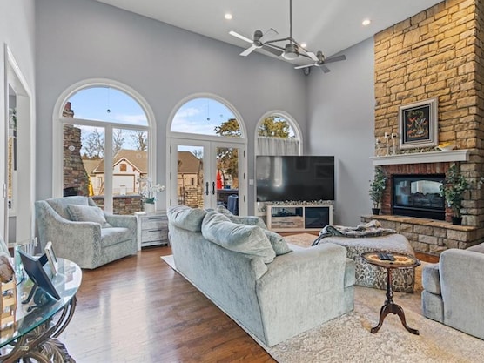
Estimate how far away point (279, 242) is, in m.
2.31
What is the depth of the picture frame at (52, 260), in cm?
175.5
